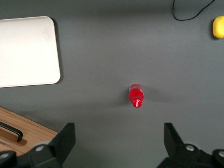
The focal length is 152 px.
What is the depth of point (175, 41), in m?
0.599
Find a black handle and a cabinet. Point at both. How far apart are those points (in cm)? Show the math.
Black handle: pixel (11, 130), depth ≈ 50.7 cm
Cabinet: pixel (23, 130), depth ≈ 56.9 cm
Difference across the image ≈ 2.4 cm
Depth difference = 56.9 - 50.7 = 6.2 cm
Straight-line distance = √(difference across the image² + depth difference²) = √(2.4² + 6.2²) = 6.6 cm
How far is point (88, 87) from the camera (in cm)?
62.5
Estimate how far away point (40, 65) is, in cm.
61.5
